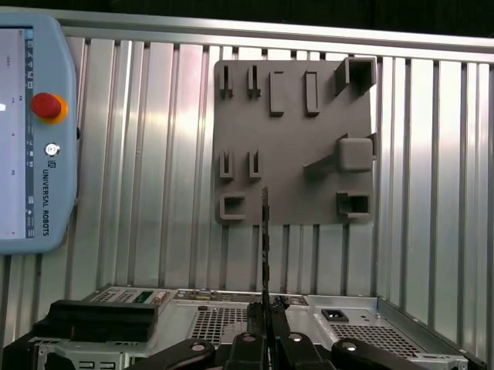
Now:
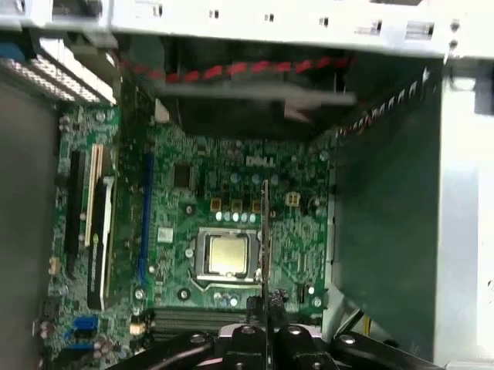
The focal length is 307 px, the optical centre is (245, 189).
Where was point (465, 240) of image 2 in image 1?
out of view
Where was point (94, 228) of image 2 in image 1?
out of view
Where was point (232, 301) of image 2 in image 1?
out of view
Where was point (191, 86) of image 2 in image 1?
out of view
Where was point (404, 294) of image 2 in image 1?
out of view
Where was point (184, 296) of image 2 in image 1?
out of view
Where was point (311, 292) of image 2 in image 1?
out of view
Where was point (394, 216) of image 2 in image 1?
out of view
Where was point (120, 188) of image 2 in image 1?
out of view
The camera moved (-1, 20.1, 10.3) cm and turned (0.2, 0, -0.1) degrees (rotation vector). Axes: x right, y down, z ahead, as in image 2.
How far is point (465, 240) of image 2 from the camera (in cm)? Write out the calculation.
Match in image 1: out of view, so can't triangulate
Depth ≈ 13.6 cm
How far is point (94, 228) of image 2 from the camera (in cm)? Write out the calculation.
Match in image 1: out of view, so can't triangulate
Depth ≈ 20.3 cm
